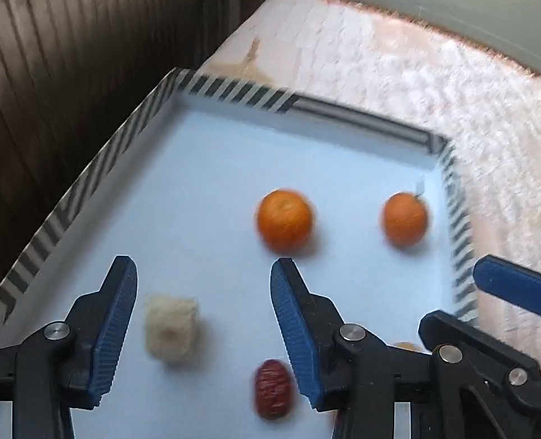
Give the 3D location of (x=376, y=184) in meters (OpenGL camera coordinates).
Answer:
(0.078, 0.024, -0.243)

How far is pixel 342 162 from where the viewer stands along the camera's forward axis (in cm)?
25.1

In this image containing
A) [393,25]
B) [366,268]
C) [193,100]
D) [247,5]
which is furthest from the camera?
[247,5]

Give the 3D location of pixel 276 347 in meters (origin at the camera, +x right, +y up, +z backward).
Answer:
(0.005, -0.064, -0.167)

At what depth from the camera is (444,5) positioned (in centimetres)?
60.1

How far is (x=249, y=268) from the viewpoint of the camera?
191mm

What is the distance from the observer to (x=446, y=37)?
47.8 centimetres

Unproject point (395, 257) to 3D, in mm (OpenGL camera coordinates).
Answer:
(79, -25, -207)

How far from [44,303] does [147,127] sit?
14.0 cm

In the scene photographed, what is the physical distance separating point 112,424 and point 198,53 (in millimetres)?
603

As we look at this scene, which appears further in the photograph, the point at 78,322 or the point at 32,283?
the point at 32,283

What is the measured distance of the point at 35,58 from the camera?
226 millimetres

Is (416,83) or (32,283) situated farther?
(416,83)

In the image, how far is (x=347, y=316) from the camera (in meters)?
0.18

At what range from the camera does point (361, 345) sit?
0.261ft

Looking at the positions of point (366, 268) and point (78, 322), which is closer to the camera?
point (78, 322)

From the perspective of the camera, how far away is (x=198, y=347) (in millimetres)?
161

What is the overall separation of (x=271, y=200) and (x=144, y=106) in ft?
0.37

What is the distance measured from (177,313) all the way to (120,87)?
34.6 cm

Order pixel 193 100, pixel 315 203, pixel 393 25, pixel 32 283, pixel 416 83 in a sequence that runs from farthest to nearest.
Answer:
pixel 393 25 → pixel 416 83 → pixel 193 100 → pixel 315 203 → pixel 32 283

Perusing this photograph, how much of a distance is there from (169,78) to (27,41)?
136 millimetres

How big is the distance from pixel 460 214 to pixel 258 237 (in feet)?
0.42

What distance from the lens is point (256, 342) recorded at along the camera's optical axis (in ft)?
0.55
